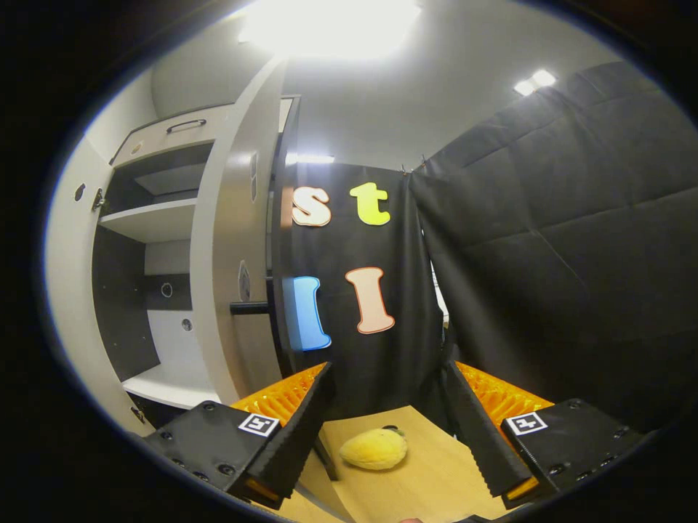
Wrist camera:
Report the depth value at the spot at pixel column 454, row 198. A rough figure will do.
Looks like 82 cm.
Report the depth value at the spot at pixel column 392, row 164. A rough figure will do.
Looks like 137 cm.
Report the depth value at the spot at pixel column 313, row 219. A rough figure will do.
Looks like 90 cm.
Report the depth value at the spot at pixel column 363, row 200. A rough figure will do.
Looks like 103 cm.
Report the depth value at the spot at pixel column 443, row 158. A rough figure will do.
Looks like 89 cm.
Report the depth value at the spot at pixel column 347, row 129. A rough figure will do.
Looks like 165 cm.
